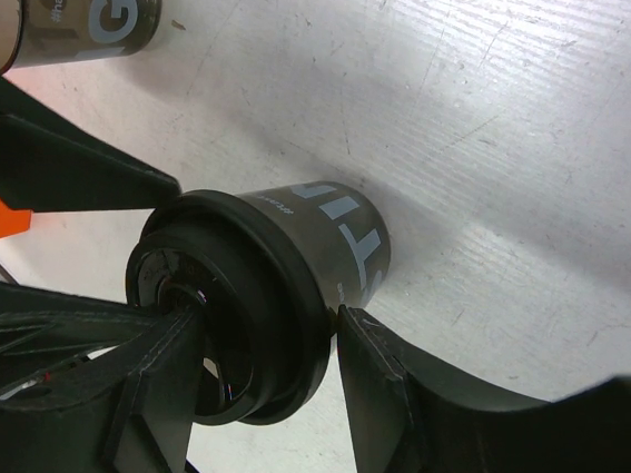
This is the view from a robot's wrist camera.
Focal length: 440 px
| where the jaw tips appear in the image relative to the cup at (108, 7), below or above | below |
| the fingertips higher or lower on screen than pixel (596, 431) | higher |
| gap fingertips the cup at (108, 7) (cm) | 17.7 |
